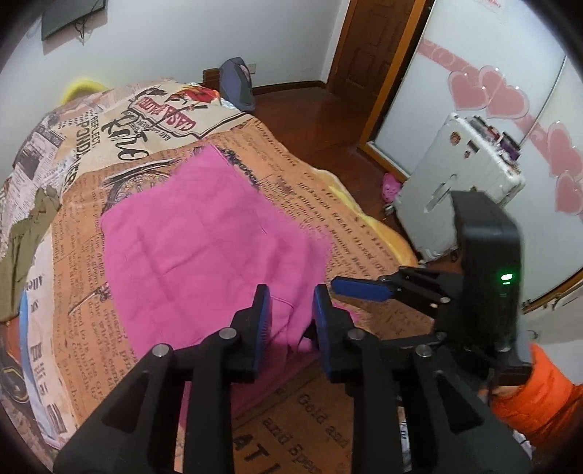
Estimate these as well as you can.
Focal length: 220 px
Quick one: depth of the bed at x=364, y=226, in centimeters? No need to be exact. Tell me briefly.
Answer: Close to 30 centimeters.
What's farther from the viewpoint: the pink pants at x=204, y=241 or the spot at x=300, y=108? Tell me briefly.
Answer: The spot at x=300, y=108 is further.
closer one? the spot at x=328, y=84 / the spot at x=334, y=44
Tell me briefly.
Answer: The spot at x=334, y=44 is closer to the camera.
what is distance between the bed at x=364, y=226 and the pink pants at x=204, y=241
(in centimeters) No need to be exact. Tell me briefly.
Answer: ~21 centimeters
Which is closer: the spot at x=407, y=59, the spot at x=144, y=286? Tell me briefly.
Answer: The spot at x=144, y=286, I think.
